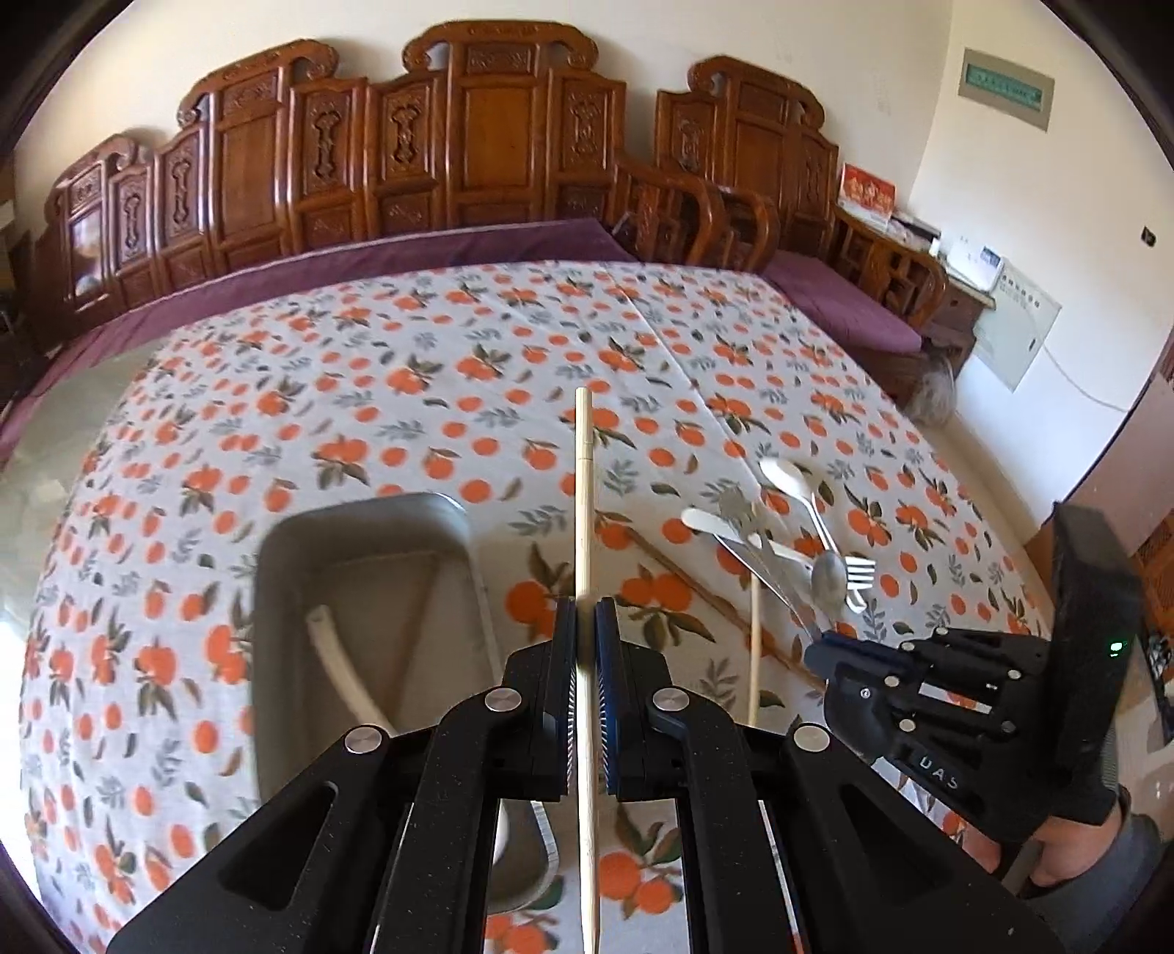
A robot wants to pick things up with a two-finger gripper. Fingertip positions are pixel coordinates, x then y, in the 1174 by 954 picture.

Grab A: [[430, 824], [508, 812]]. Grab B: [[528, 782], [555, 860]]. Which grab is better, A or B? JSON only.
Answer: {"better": "B", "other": "misses"}

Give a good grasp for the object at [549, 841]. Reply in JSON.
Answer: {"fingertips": [[518, 837], [573, 824]]}

